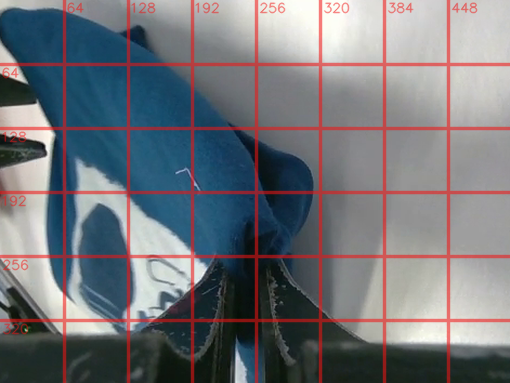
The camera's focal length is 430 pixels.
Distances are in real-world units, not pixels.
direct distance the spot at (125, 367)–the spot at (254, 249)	9.3 cm
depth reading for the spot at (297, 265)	18.9 cm
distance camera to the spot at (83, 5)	25.1 cm
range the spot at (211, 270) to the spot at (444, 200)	7.6 cm
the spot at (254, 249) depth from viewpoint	12.5 cm
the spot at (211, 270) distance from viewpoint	11.5 cm
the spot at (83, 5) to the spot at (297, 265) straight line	19.6 cm
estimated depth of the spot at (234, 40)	17.6 cm
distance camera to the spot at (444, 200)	13.3 cm
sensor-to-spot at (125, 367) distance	3.2 cm
